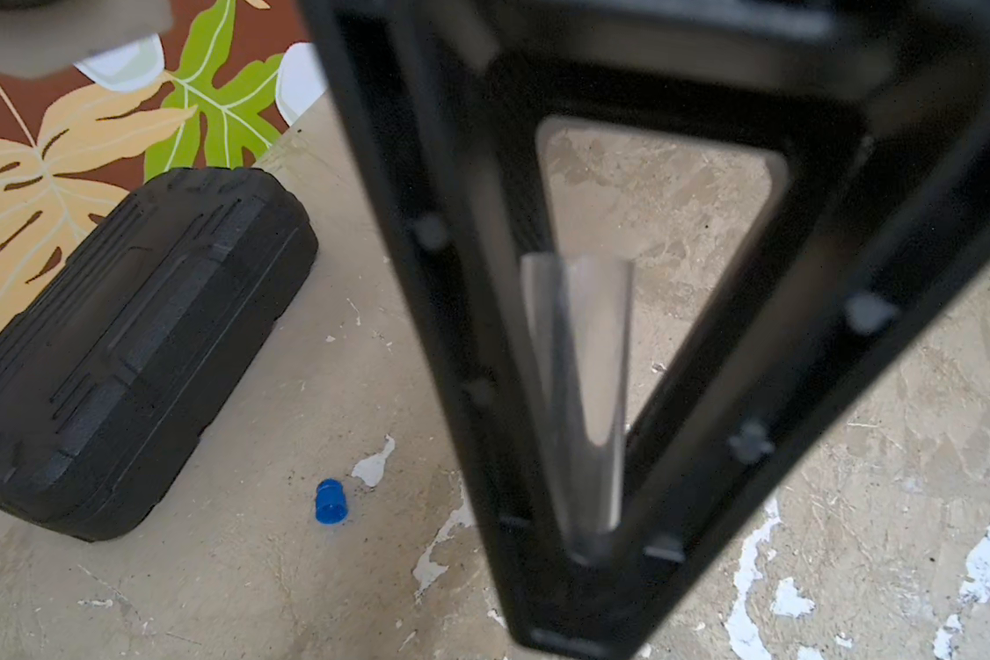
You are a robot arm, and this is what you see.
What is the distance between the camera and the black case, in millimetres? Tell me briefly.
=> About 319 mm from the camera.
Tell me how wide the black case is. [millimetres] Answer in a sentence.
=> It measures about 140 mm.
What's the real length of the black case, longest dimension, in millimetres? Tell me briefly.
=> Estimated 239 mm.
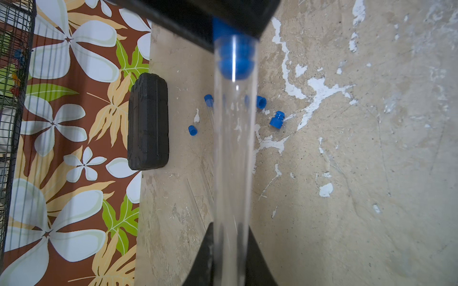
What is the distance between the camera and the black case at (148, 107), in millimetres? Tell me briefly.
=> About 415 mm from the camera.
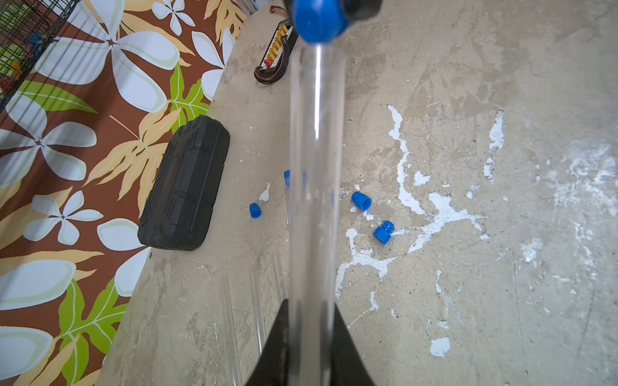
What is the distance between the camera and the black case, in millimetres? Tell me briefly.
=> About 356 mm from the camera.
